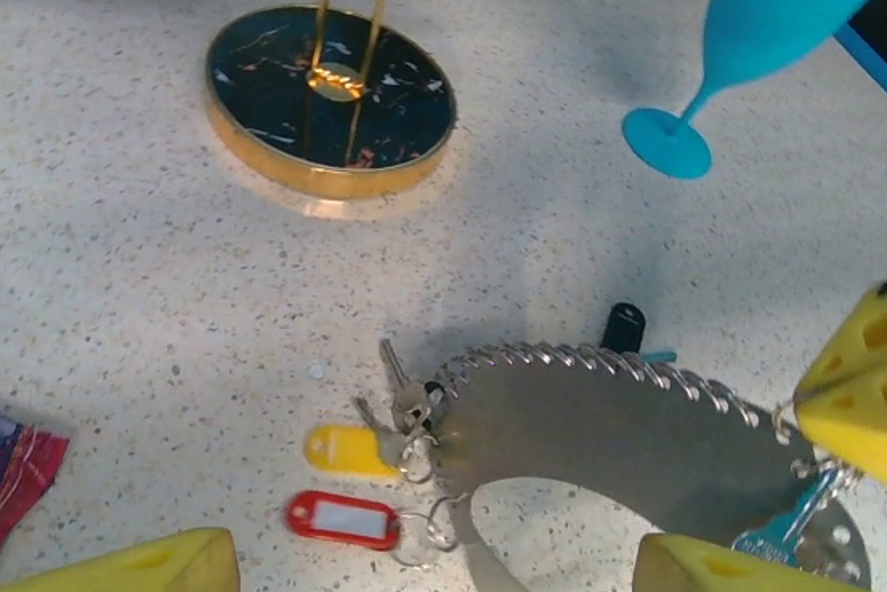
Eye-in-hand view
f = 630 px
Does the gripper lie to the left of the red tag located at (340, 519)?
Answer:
no
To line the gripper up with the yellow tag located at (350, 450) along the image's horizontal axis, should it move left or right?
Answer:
left
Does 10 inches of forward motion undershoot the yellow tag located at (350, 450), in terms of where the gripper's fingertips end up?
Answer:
no
